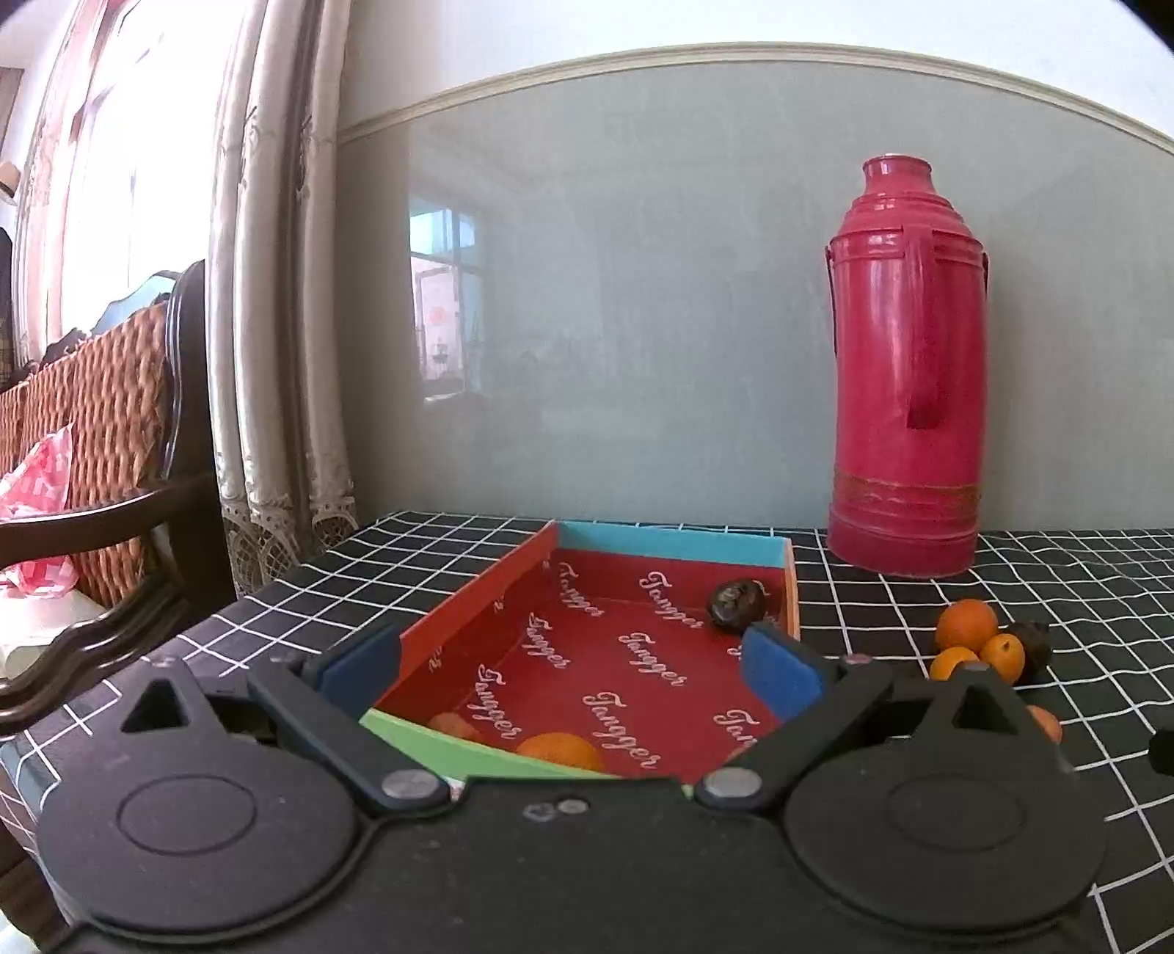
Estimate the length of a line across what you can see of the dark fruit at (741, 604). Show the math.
Physical span ≈ 4.0 cm
Endpoints: (710, 620), (766, 592)
Span in pixels = √((766 − 710)² + (620 − 592)²) = 63 px
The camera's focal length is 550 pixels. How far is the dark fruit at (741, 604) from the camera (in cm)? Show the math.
Depth = focal length × physical span / span in pixels = 550 × 4.0 / 63 = 34.9 cm
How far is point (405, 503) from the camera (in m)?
0.70
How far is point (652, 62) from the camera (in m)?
0.48
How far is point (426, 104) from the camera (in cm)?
56.9
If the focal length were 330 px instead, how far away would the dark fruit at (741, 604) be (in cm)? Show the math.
Depth = focal length × physical span / span in pixels = 330 × 4.0 / 63 = 21.0 cm
